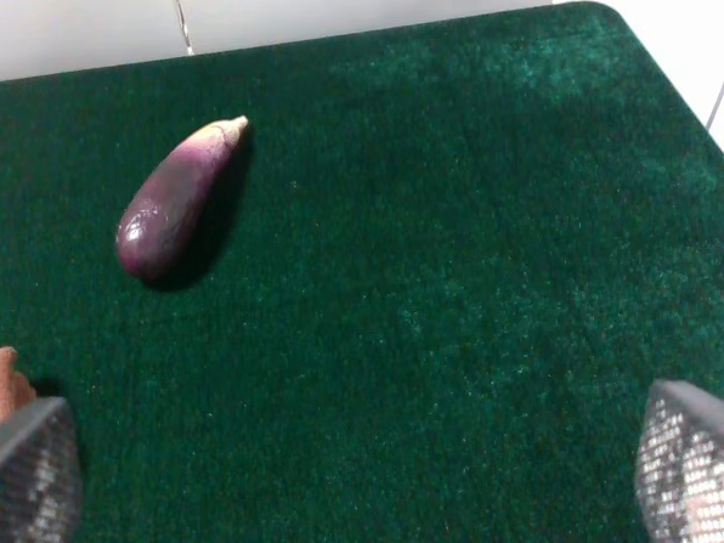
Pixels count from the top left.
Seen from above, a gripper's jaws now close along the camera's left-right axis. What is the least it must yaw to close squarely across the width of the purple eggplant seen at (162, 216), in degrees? 20
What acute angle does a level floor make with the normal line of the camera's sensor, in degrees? 50
